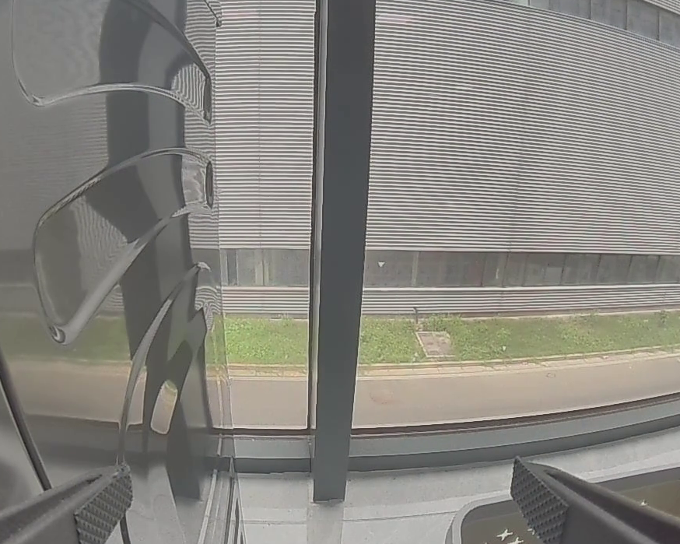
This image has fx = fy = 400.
am i right that the spot at pixel 212,440 is further from camera than the spot at pixel 247,195 -> Nope
Guess how far the spot at pixel 587,236 is from the lens. (Unit: cm) Roughly is fine. Digits only. -> 88
Quick one: the spot at pixel 280,393 or the spot at pixel 291,221, which is farther out from the camera? -> spot at pixel 280,393
How much distance separates the camera from the spot at pixel 537,237 in cm? Roughly is fine. Digits only. -> 87
Guess how far the spot at pixel 412,387 is from the lens. (Unit: cm) Roughly is fine. Digits only. -> 98
